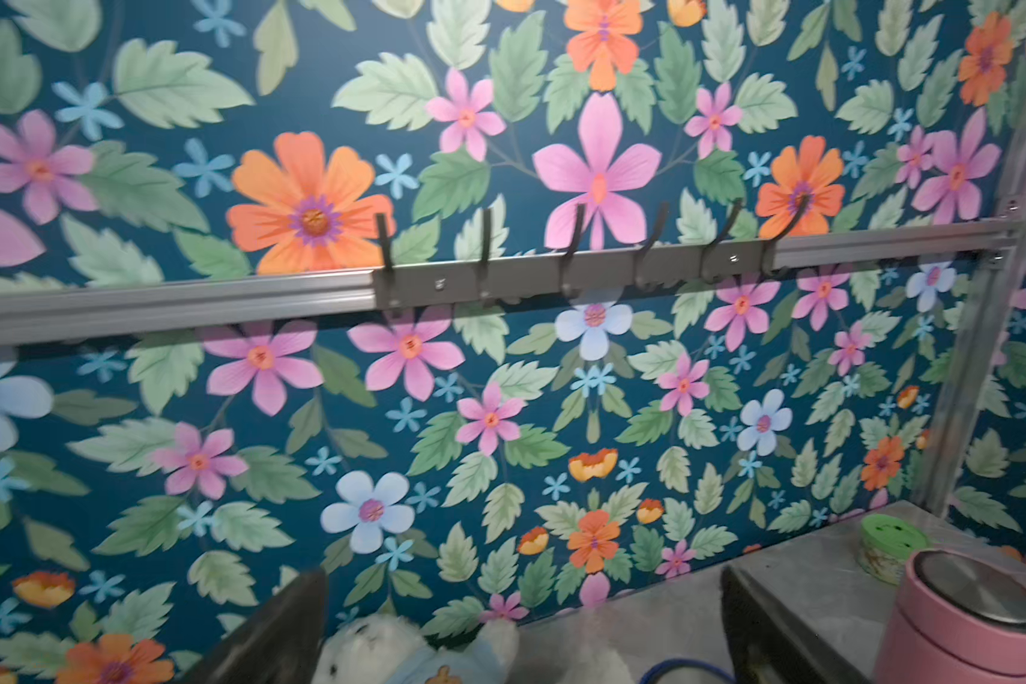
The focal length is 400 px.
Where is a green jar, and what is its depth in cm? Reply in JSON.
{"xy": [886, 550], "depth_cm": 50.9}
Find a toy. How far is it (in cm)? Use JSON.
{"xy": [410, 674], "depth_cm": 33.7}
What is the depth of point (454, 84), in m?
0.325
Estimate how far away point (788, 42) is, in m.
0.392
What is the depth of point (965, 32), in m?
0.445
